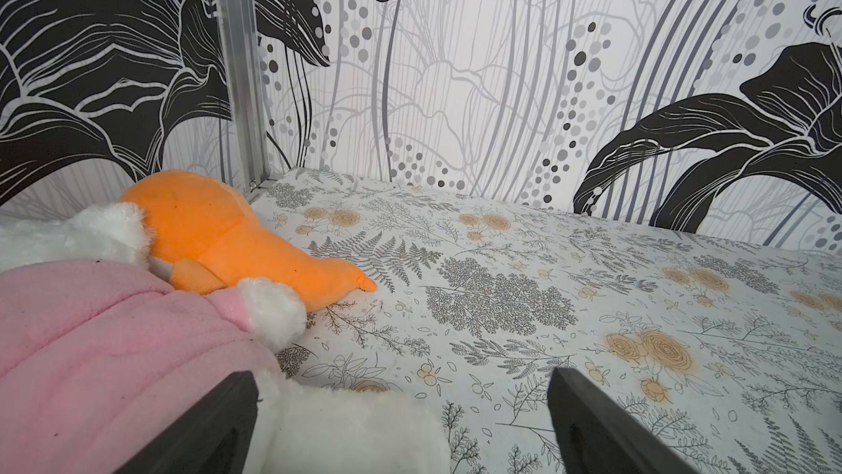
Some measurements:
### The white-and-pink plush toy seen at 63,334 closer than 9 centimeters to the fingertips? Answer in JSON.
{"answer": false}

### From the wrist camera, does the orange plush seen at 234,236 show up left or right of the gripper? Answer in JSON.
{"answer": "left"}

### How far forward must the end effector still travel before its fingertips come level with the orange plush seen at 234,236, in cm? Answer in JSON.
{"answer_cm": 15.3}

